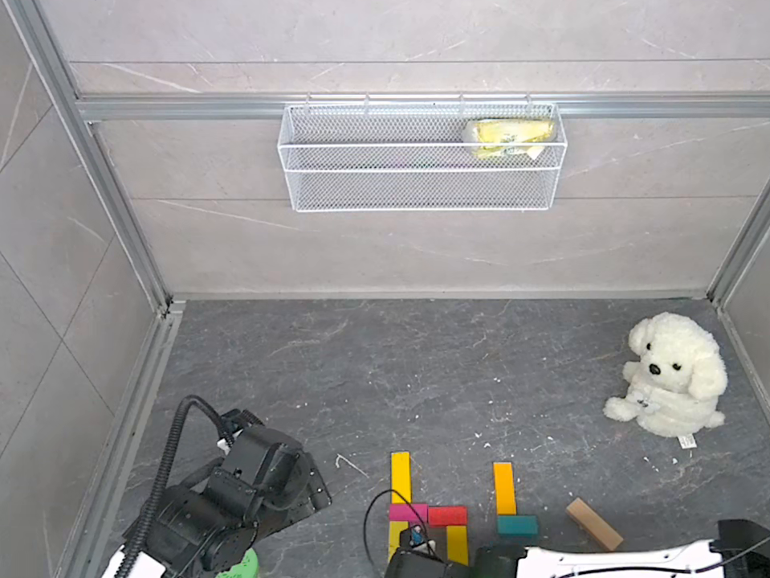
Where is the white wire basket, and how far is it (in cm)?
(462, 156), 91.3 cm
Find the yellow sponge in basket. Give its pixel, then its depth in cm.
(489, 136), 87.2 cm
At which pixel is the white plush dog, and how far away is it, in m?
(675, 383), 0.910 m
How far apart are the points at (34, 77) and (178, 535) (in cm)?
76.7
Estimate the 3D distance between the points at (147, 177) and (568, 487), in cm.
91.1
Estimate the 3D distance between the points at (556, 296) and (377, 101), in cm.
56.2
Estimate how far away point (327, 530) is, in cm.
91.0
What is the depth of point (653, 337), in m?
0.92
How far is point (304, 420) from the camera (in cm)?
104.7
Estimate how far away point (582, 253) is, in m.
1.19
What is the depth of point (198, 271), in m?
1.22
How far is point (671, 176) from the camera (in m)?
1.05
